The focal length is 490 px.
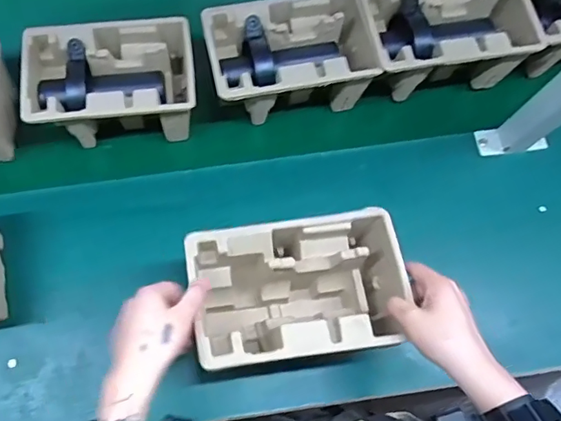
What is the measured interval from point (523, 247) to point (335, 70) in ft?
3.755

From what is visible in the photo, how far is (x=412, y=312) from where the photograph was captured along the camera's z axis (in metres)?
0.494

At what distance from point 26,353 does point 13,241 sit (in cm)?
14.8

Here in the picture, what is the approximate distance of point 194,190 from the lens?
0.698 meters

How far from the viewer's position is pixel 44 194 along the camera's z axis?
61.7cm

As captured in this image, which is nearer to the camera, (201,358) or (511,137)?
(201,358)

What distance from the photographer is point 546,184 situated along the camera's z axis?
138.5cm

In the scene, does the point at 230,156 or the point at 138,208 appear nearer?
the point at 138,208

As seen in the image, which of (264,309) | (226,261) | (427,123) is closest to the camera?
(226,261)

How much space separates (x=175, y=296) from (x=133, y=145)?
305 millimetres

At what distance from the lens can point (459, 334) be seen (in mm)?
467

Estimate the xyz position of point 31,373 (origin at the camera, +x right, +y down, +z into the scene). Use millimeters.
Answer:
(-320, 210, 581)

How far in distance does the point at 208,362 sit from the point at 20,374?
0.286 metres

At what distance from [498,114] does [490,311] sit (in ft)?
3.642

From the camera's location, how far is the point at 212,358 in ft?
1.577

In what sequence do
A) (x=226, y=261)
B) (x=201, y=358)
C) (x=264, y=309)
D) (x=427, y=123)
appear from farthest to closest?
(x=427, y=123)
(x=264, y=309)
(x=226, y=261)
(x=201, y=358)

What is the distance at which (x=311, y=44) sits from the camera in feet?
2.412

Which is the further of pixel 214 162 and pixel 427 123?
pixel 427 123

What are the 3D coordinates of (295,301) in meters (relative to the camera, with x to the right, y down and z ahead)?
(0.017, 0.114, 0.619)

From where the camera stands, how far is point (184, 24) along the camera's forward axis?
67.7 centimetres

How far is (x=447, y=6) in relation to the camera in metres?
0.769

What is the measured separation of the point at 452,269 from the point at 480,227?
0.212 meters

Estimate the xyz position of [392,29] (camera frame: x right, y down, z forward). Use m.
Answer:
(0.150, -0.252, 0.739)
